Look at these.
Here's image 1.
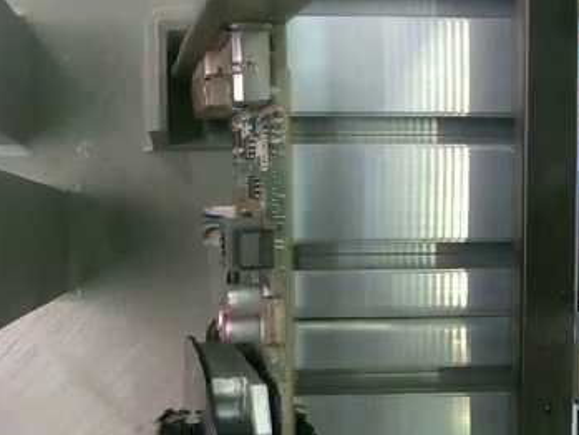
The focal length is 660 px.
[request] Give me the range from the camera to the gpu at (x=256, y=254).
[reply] 13.1 cm.
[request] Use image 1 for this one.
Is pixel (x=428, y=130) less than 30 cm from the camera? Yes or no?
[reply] Yes.
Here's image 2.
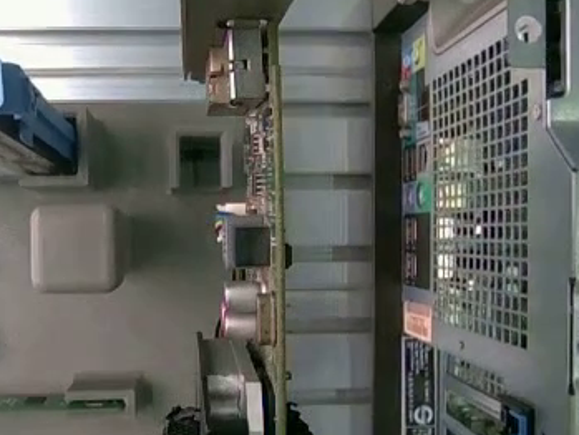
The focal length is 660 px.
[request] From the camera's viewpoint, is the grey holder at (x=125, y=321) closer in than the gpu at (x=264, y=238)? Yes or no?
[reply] No.
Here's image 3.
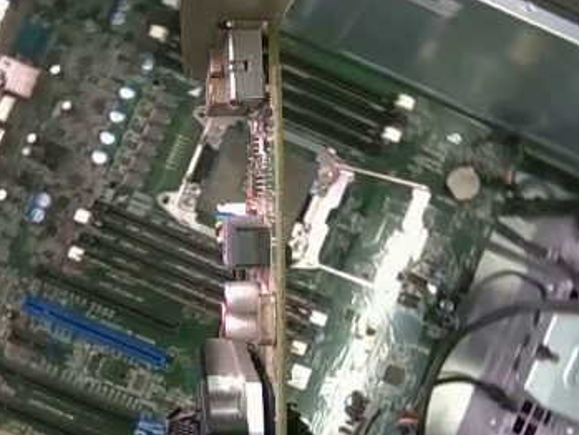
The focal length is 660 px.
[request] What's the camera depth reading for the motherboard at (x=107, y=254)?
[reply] 37.4 cm.
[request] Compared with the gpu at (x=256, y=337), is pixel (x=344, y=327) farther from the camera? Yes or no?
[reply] Yes.
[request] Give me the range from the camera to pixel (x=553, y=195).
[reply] 43.5 cm.
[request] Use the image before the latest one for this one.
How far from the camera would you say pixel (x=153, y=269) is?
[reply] 34.6 cm.
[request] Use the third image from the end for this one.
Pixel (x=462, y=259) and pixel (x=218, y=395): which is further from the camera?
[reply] Pixel (x=462, y=259).
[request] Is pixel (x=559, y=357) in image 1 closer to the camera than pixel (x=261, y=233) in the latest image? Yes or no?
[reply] No.
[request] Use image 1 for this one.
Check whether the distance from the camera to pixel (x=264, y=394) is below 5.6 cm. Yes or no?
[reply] No.
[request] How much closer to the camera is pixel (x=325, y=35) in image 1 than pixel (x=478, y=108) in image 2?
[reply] 6.5 cm.
